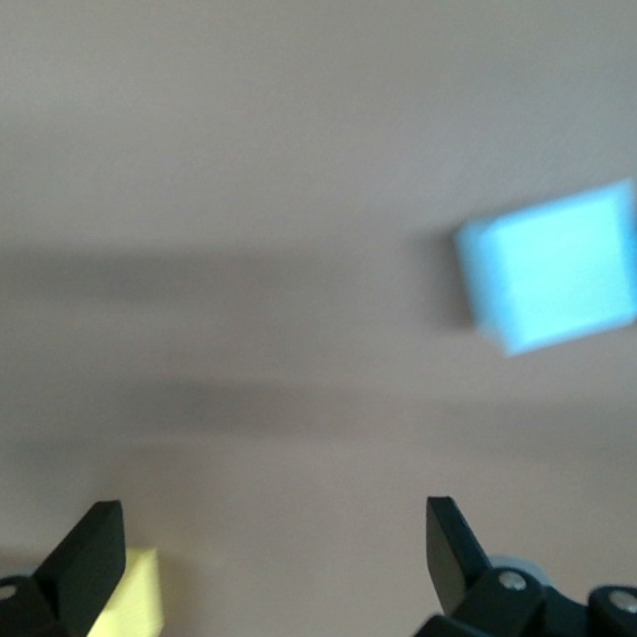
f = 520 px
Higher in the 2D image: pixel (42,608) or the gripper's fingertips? The gripper's fingertips.
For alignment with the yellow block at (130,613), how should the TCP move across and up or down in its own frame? Left: 0.098 m, down: 0.137 m.
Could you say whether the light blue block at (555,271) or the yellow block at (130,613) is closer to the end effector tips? The light blue block.
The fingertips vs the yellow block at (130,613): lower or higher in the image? Higher.
